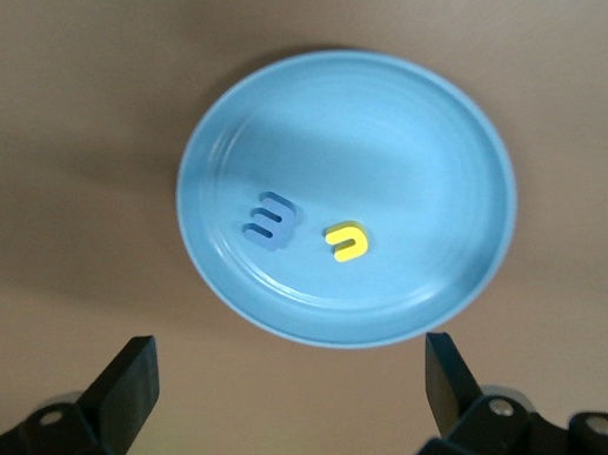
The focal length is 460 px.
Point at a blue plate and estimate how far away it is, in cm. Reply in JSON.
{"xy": [347, 187], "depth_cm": 27.8}
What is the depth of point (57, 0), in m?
0.247
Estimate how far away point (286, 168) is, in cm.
27.4
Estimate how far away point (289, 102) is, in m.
0.255
